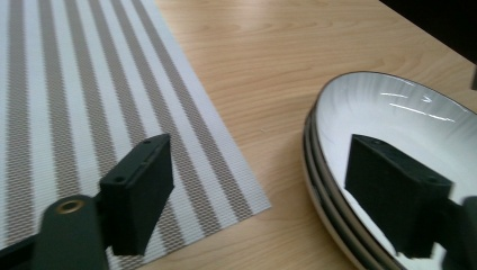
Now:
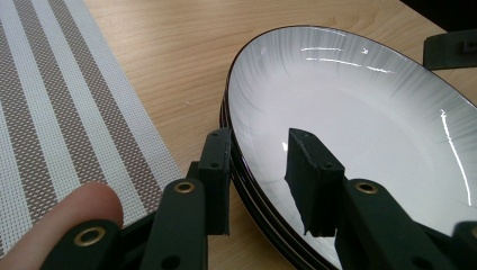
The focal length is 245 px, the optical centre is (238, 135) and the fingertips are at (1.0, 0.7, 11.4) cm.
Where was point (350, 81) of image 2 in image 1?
[404, 122]
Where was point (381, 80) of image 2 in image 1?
[436, 125]
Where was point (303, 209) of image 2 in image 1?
[386, 226]
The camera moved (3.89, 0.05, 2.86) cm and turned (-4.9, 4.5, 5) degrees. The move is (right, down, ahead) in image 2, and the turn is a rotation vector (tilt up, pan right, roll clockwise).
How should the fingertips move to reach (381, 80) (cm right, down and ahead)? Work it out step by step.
Same point in image 1: (436, 125)
Lens distortion: small
Without the rotation = (436, 125) rotated by (4.9, -4.5, -5) degrees = (405, 89)
Parallax in x = 405 - 381 = 24 px
Pixels from centre = 405 - 238 = 167 px
Depth = (focal length × move right - pixels from centre × move ahead) / parallax = (245 × 3.89 - 167 × 2.86) / 24 = (953.05 - 477.62) / 24 = 475.43 / 24 = 19.8 cm
Right of the camera ≈ 11.7 cm
Down from the camera ≈ -4.5 cm
Offset = (right, down, depth) - fingertips = (11.7, -4.5, 19.8) - (1.0, 0.7, 11.4) = (10.7, -5.2, 8.4) cm
Between the fingers? no
